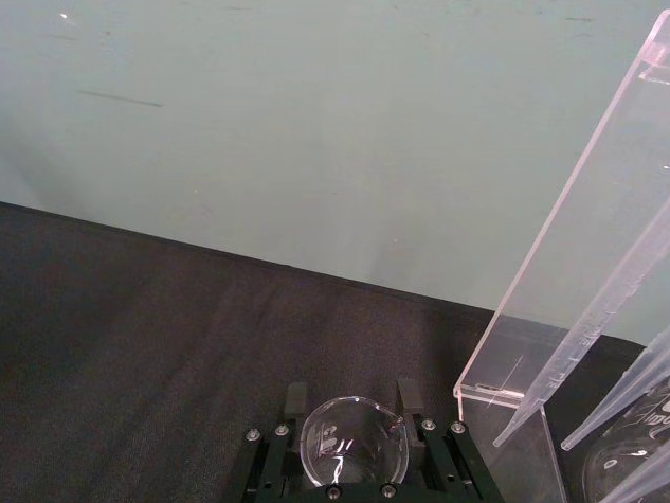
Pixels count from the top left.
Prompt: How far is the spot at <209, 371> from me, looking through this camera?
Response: 22 centimeters.

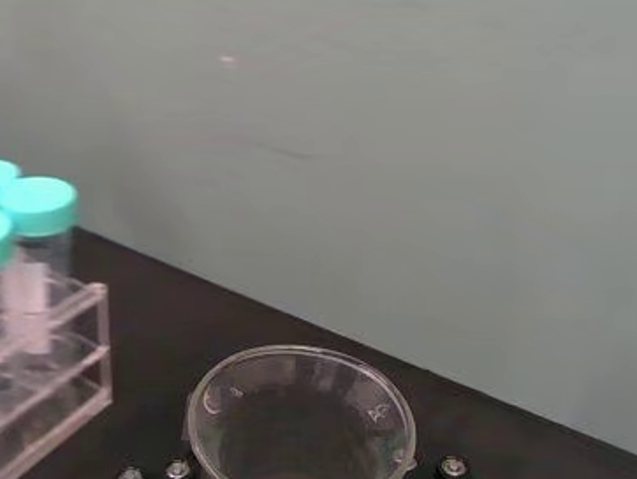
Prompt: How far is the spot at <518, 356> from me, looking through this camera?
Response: 72 centimeters.

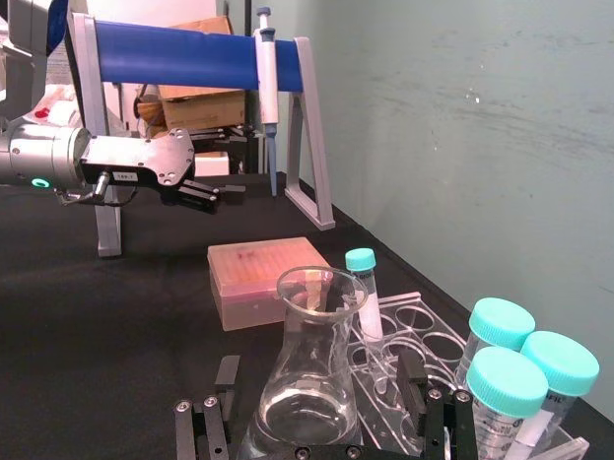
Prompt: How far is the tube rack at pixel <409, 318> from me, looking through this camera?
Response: 34 centimeters.

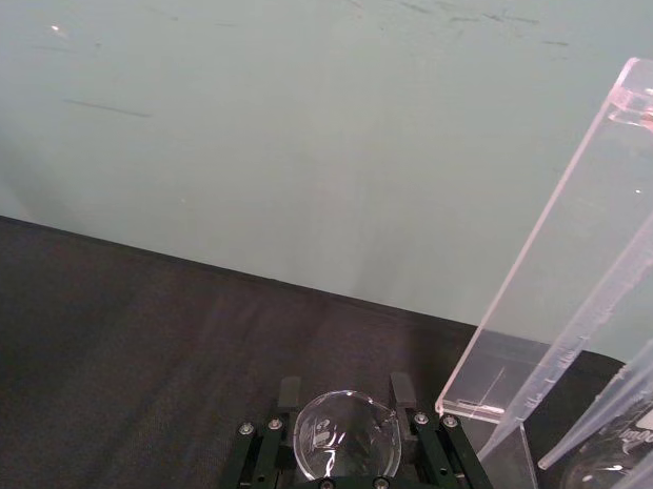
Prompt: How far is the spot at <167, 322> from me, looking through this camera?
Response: 25 centimeters.

